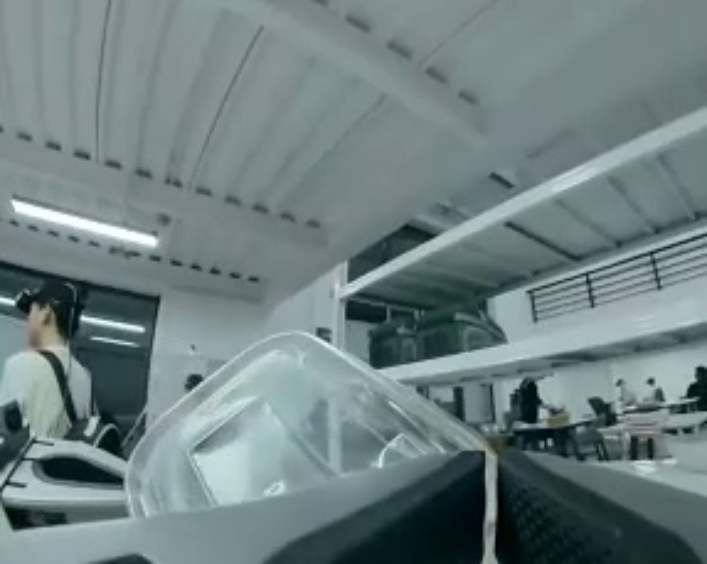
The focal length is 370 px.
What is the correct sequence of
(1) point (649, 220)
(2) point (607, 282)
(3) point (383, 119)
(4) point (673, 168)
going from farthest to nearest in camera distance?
(2) point (607, 282), (3) point (383, 119), (1) point (649, 220), (4) point (673, 168)

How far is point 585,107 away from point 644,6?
0.578 m

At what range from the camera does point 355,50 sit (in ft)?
4.997

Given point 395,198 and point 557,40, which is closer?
point 557,40

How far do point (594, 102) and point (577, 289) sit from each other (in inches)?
235.46

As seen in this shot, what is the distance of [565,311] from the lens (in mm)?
6429

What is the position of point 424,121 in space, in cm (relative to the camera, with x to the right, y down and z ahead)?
(38.6, -96.4, 212.5)

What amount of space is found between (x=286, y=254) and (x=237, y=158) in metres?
1.669

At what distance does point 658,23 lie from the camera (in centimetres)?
105.8

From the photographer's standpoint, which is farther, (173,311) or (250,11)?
(173,311)

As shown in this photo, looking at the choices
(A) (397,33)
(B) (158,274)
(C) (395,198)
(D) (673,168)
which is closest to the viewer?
(D) (673,168)

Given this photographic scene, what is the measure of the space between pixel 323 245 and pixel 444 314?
90.48 inches

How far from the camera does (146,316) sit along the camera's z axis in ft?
15.318

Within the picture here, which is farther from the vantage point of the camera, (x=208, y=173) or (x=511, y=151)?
(x=208, y=173)

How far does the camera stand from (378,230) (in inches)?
115.74

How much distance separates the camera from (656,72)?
116.3 centimetres

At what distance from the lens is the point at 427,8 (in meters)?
1.428

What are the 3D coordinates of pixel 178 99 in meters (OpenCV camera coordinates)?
(-1.072, -1.025, 2.128)

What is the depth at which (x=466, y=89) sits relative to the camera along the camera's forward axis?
1.831m

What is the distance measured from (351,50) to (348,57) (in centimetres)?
3.9

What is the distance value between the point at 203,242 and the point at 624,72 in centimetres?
396.6

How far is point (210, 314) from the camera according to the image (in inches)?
189.42

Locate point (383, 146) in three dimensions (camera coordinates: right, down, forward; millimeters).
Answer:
(161, -882, 2393)
